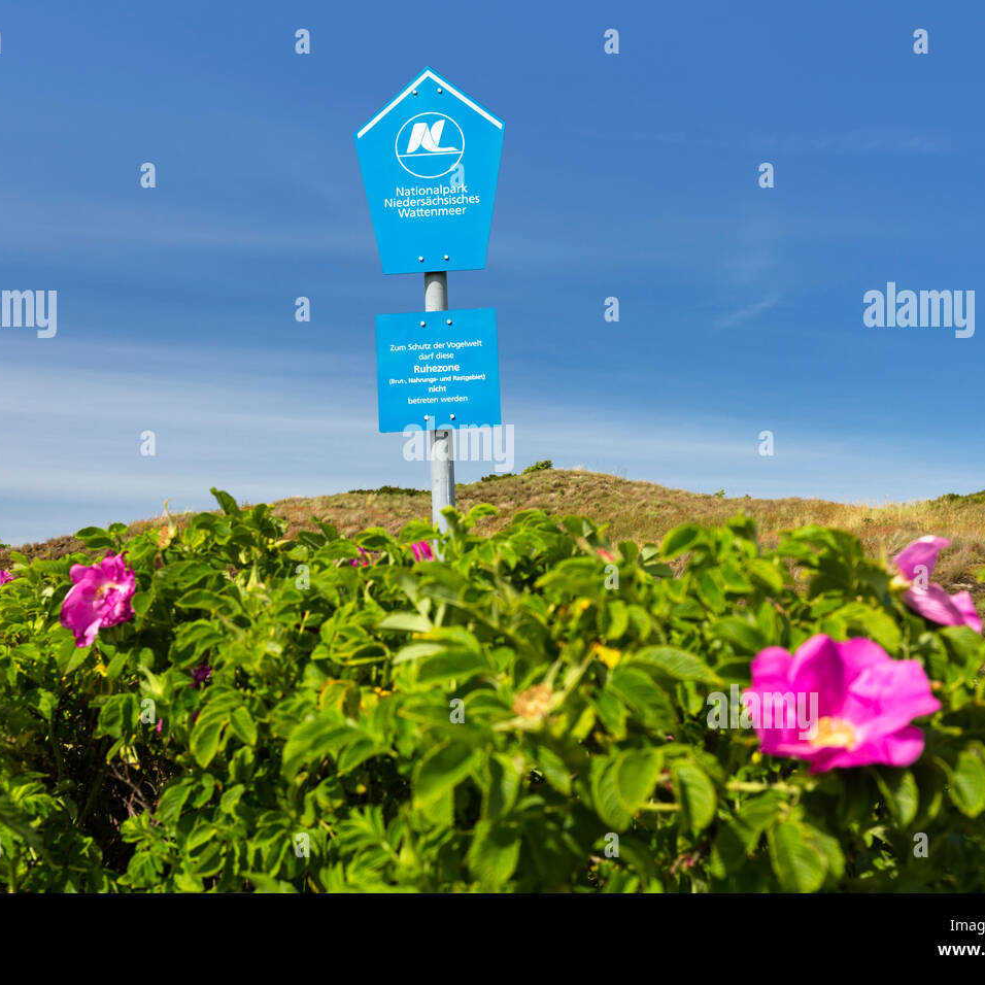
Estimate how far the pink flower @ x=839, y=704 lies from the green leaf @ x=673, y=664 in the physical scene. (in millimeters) 69
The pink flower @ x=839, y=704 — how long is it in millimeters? 79
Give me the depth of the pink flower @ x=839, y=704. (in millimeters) 398
